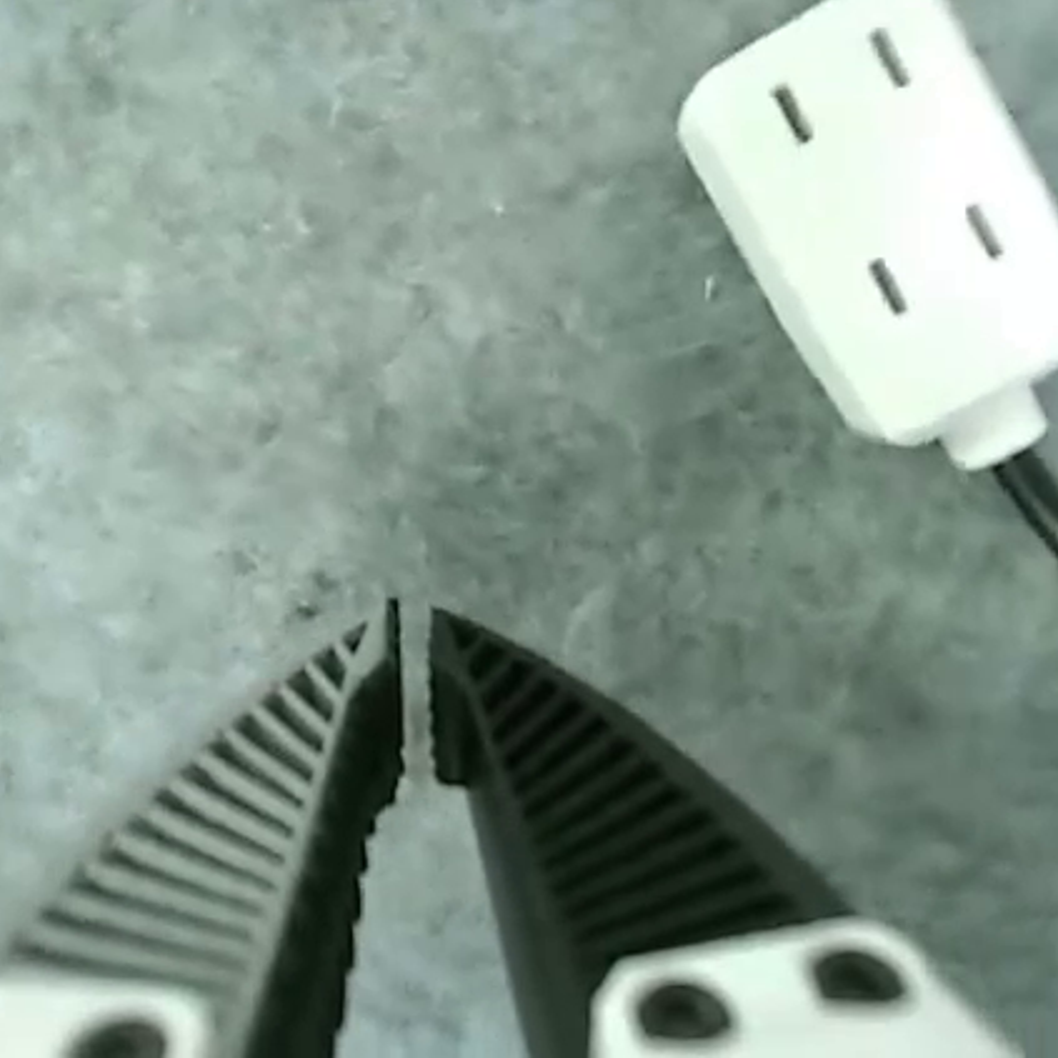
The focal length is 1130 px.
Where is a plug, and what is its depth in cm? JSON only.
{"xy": [856, 151], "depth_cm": 11.7}
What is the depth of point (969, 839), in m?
0.129
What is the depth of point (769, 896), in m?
0.084
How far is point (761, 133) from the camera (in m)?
0.119
